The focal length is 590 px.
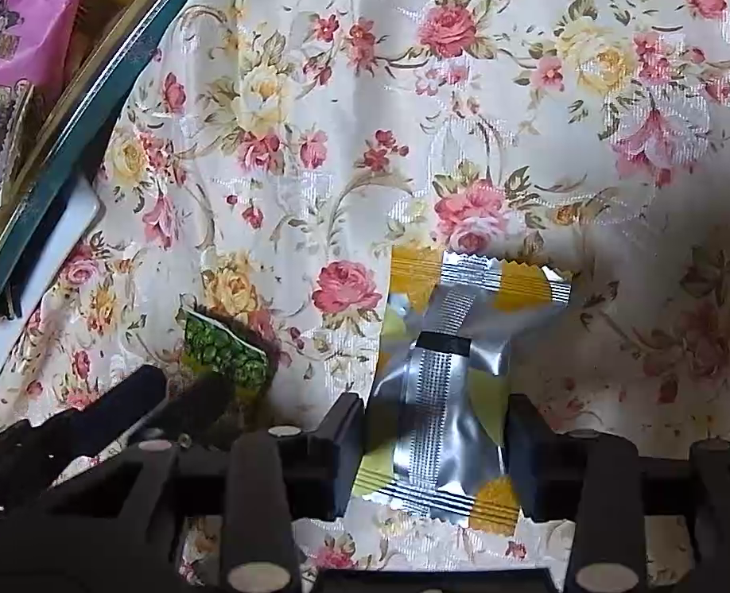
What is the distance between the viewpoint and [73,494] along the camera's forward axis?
0.08m

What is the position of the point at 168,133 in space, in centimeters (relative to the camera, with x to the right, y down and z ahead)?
(-8.8, -7.0, 24.5)

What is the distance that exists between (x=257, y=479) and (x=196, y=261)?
188 mm

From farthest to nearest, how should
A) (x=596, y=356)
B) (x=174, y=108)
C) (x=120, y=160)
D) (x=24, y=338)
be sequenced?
(x=24, y=338) > (x=120, y=160) > (x=174, y=108) > (x=596, y=356)

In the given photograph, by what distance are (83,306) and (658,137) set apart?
29.2cm

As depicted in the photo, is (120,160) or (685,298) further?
(120,160)

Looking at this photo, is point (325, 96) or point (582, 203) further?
point (325, 96)

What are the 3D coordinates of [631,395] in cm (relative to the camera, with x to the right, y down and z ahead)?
(8.9, 3.4, 18.3)

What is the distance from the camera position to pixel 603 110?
18.1 cm

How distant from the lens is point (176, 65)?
0.23 meters

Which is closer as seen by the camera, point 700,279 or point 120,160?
point 700,279

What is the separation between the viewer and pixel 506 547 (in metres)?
0.21

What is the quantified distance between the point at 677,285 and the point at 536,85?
0.08m

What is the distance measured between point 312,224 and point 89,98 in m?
0.12

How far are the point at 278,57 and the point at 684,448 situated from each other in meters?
0.21

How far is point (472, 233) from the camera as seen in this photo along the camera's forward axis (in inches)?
8.07

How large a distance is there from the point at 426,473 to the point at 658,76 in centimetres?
14.4

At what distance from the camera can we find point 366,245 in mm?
217

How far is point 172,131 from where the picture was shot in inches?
9.51

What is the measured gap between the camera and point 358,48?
0.677ft

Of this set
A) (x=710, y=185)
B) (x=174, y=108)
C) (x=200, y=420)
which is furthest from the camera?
(x=174, y=108)

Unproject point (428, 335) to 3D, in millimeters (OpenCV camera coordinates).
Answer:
(15, 9, 140)

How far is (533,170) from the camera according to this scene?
0.19 m
